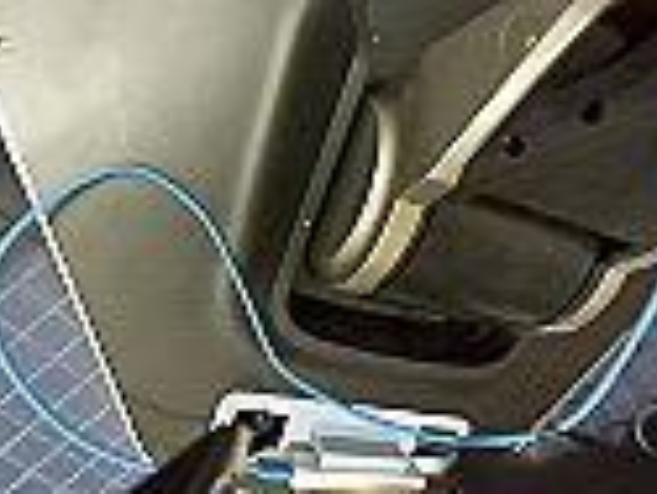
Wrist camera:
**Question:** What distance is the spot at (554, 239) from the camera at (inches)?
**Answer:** I'd estimate 10.6 inches.

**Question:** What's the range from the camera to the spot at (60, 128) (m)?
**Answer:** Estimated at 0.253 meters.

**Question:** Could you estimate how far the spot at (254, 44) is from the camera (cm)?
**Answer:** Around 28.1 centimeters.

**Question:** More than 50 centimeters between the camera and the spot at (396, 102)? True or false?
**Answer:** false

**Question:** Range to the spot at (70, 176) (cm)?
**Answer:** 25.8 centimeters, roughly.

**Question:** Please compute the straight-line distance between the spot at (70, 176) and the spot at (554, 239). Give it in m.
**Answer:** About 0.274 meters.

